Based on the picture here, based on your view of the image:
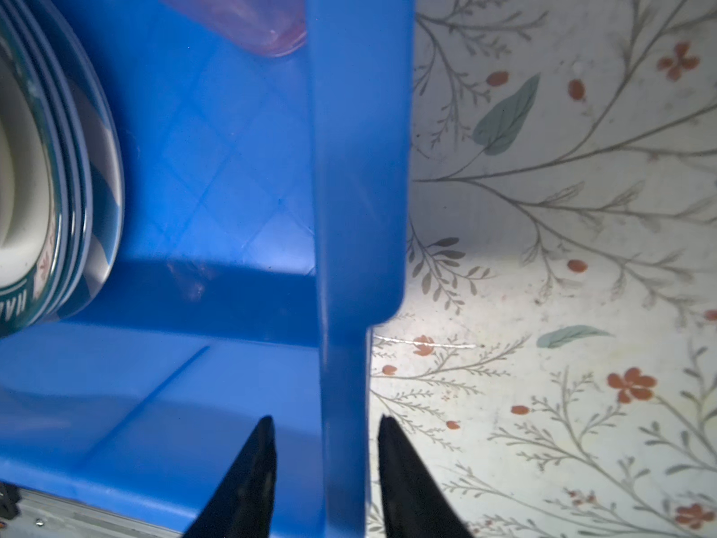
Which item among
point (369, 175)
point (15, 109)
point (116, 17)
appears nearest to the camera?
point (369, 175)

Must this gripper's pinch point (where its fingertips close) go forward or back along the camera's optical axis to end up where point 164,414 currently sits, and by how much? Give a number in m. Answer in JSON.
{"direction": "forward", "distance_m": 0.033}

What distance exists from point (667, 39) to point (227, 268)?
8.57 inches

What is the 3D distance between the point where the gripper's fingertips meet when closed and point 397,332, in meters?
0.09

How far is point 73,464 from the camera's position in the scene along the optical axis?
10.4 cm

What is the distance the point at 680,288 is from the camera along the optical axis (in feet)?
0.49

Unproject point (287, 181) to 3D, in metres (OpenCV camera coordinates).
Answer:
(-0.038, -0.043, 0.154)

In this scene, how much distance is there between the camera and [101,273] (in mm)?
168

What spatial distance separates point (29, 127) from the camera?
124 millimetres

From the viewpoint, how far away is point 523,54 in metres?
0.13

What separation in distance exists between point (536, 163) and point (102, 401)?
22.5 centimetres

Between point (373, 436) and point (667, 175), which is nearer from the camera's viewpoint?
point (667, 175)

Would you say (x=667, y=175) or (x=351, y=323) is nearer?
(x=351, y=323)

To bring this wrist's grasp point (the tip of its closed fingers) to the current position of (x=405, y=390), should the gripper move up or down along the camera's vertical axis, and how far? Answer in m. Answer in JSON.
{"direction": "down", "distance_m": 0.019}

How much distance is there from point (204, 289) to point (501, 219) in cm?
17.0

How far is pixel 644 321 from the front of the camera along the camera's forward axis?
15.4cm

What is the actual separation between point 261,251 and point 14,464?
12.8 cm

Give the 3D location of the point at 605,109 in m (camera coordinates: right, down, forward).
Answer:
(0.100, -0.062, 0.133)

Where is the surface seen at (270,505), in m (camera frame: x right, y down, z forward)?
(-0.025, 0.062, 0.083)

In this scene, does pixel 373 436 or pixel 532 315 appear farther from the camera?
pixel 373 436

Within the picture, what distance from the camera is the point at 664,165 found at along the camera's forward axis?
136 millimetres

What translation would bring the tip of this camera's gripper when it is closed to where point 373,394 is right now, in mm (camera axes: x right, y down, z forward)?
(19, 23, 93)

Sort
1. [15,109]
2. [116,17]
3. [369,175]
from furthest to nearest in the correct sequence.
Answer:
[116,17], [15,109], [369,175]

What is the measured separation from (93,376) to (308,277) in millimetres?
125

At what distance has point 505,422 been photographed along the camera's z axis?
0.588 feet

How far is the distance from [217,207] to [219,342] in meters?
0.08

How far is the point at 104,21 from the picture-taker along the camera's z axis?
0.14 m
